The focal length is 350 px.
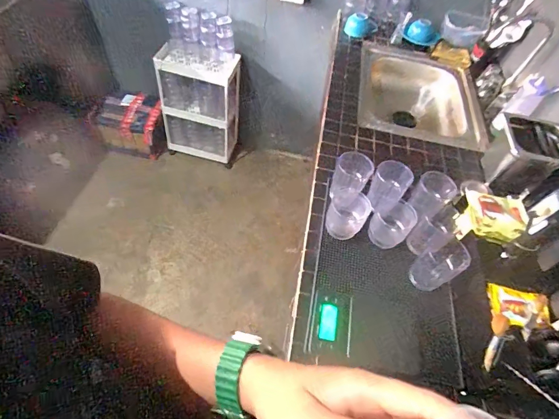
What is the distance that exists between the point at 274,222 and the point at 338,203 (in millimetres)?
1030

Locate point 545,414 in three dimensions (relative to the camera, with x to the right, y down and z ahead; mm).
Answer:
(458, 353, 610)

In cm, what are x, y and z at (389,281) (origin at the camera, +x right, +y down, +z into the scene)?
(24.2, 15.8, 77.5)

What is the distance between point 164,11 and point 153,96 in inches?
20.84

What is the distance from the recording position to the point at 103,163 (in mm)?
2049

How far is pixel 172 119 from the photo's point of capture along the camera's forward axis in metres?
1.952

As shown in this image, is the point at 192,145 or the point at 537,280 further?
the point at 192,145

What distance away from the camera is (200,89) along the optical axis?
179.7 cm

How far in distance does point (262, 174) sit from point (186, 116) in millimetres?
535

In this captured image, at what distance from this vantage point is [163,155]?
2084 mm

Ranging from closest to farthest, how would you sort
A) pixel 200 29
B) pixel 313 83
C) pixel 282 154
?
1. pixel 200 29
2. pixel 313 83
3. pixel 282 154

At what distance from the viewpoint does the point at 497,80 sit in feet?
4.128

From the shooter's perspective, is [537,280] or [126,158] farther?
[126,158]

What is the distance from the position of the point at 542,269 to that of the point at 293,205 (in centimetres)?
133.0

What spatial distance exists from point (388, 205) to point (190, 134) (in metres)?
1.489

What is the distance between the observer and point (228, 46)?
1685 mm

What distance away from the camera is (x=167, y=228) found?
1837mm

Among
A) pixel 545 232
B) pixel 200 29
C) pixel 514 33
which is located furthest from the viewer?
pixel 200 29

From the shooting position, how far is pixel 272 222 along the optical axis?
6.123 feet

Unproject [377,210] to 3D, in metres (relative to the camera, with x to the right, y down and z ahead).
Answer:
(0.223, 0.002, 0.807)

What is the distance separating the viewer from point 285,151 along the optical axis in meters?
2.230

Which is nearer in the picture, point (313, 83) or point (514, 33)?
point (514, 33)

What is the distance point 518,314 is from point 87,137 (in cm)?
212.6
